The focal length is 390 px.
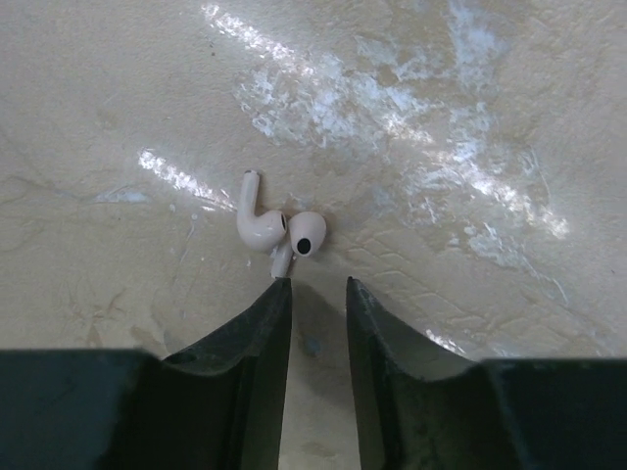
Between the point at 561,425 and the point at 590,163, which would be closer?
the point at 561,425

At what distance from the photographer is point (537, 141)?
0.137 meters

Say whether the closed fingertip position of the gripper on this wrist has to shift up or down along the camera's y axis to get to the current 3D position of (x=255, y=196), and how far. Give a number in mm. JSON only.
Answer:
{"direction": "up", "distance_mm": 36}

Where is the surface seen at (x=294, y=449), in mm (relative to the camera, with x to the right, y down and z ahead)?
(-12, 93, 170)

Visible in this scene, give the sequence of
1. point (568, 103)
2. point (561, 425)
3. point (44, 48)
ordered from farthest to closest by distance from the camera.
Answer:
point (44, 48)
point (568, 103)
point (561, 425)

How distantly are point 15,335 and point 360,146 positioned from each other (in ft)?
0.596

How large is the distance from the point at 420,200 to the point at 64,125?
150 mm

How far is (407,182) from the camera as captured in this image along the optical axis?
14.5 centimetres

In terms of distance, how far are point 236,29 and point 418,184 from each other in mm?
91

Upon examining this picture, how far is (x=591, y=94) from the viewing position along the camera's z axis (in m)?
0.133

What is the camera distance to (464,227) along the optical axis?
0.477ft

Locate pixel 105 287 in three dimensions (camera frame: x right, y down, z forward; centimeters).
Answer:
(-9.6, 2.1, 16.9)

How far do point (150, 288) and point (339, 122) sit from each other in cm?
10.6

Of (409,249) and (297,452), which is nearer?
(409,249)

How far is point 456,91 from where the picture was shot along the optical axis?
13.8 centimetres

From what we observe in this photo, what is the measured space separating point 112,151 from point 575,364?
17.3cm

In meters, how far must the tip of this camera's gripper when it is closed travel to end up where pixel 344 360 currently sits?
0.035

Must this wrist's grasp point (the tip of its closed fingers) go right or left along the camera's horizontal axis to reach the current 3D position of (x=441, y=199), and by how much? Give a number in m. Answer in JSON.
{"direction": "right", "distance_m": 0.047}

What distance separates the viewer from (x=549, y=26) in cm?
13.1

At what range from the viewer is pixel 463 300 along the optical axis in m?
0.150

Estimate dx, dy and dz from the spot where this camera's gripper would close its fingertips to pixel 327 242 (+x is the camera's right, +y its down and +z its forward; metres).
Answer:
(0.004, -0.017, 0.004)

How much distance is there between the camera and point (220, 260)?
0.526ft

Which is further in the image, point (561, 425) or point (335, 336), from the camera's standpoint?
point (335, 336)

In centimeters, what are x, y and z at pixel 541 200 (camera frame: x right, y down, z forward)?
(8.1, -1.5, 14.0)

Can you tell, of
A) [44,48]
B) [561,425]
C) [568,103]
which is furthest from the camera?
[44,48]

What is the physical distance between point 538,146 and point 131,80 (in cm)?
15.8

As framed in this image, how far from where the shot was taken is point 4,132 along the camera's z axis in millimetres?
164
